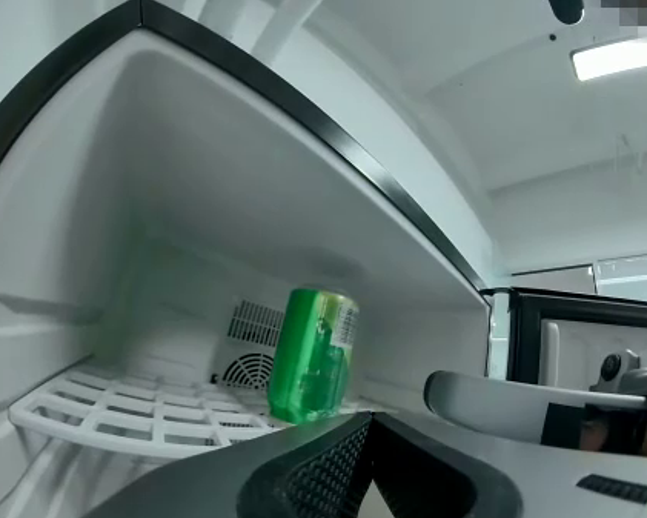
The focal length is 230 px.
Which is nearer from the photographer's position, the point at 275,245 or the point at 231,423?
the point at 231,423

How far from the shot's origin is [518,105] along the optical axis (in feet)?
4.72

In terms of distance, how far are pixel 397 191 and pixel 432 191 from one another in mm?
1309

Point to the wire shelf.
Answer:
(109, 409)

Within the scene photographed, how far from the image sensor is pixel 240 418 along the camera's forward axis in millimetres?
148

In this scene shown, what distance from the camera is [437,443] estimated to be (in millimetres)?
57

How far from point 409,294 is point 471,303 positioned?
7.6 centimetres

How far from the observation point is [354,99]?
3.362 feet

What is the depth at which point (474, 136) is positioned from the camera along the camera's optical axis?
1.92m

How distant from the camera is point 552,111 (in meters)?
1.29

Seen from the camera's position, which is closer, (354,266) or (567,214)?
(354,266)

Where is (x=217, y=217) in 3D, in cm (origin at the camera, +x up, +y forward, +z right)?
(3.4, 18.7, -8.5)

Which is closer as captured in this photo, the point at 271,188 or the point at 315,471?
the point at 315,471

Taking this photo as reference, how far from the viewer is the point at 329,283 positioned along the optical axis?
0.28 metres

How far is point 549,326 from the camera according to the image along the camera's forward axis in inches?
6.75

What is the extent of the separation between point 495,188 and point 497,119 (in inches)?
32.97

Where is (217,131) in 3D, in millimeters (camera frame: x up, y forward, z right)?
(63, 110, -54)

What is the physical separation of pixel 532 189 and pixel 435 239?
298.4cm
